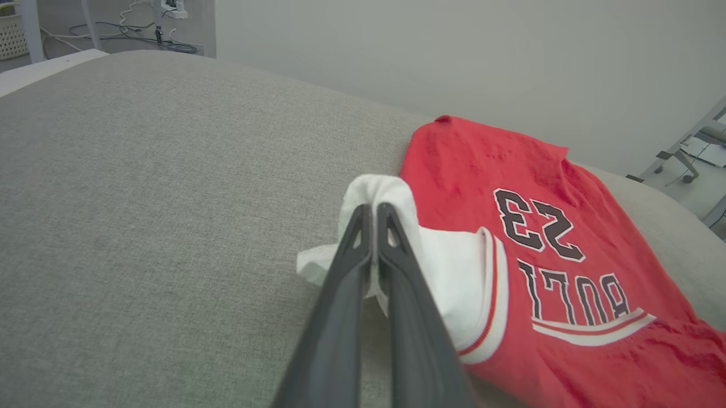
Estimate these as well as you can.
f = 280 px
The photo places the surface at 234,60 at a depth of 0.64 metres.
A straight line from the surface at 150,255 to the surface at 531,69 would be 0.74 metres long.
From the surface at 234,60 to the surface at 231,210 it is 0.58 metres.
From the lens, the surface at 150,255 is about 0.16 metres away.
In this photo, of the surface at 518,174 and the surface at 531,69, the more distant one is the surface at 531,69.
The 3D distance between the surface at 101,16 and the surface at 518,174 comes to 1.93 metres.
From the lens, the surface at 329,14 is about 0.57 metres away.
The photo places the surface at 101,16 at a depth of 1.27 metres.
